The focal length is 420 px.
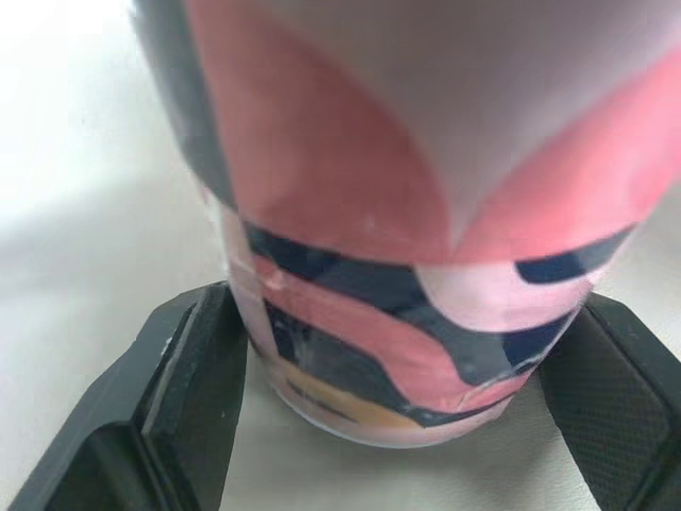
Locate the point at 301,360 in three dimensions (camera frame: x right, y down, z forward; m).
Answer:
(-0.006, 0.016, 0.064)

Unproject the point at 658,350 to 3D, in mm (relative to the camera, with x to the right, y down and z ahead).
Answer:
(48, 14, 63)

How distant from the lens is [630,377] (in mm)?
61

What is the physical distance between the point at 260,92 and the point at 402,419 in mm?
52

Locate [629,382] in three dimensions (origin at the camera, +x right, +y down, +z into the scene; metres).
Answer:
(0.042, 0.019, 0.061)

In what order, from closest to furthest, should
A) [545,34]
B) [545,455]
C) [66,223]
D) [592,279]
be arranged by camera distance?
[545,34], [592,279], [545,455], [66,223]

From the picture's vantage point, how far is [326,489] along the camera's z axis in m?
0.080

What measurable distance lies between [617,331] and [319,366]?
0.156 feet

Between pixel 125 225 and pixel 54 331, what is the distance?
32 millimetres

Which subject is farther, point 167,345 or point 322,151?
point 167,345

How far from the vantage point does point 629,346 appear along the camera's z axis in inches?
2.49

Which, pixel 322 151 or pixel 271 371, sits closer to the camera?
pixel 322 151

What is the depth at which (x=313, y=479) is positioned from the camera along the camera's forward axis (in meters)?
0.081

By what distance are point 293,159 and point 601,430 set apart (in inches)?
2.58

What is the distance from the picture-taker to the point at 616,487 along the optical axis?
6.4 centimetres

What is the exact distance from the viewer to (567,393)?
0.246ft

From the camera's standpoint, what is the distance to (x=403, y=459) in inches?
3.24

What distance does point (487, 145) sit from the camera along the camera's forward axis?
3.9 centimetres

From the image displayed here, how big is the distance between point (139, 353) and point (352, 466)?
46mm

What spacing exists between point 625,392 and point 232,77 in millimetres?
69

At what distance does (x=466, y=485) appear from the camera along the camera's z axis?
8.0 centimetres

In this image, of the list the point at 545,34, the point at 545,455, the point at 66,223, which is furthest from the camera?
the point at 66,223

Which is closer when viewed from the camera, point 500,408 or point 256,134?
point 256,134
